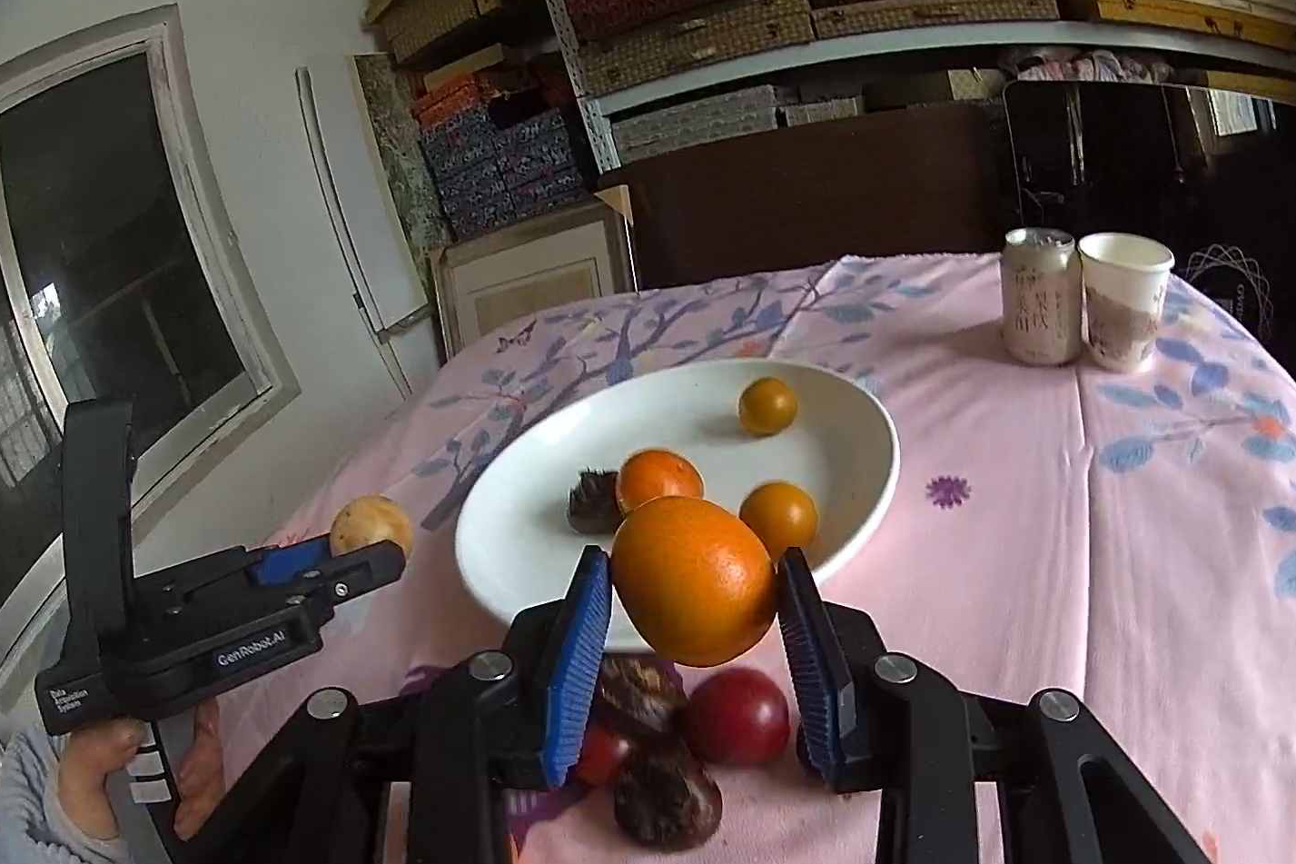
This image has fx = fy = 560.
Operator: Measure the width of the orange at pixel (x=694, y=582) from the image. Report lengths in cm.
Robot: 3.4 cm or so.
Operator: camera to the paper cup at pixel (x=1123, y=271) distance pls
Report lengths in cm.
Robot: Maybe 26.9 cm.
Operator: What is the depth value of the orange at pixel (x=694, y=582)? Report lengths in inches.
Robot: 4.5 in from the camera.
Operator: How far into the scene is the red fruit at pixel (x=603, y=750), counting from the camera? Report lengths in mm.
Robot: The camera is 183 mm from the red fruit at pixel (x=603, y=750).
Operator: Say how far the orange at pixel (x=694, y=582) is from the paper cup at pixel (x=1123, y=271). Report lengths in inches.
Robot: It comes to 13.3 in.
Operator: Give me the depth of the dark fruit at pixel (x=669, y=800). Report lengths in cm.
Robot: 15.6 cm or so.
